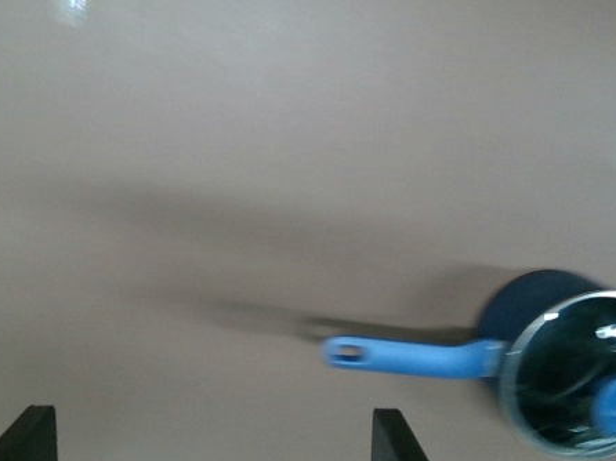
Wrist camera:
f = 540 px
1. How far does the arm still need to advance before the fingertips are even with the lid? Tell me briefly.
29.1 centimeters from the fingertips.
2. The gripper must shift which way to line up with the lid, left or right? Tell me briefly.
That's right.
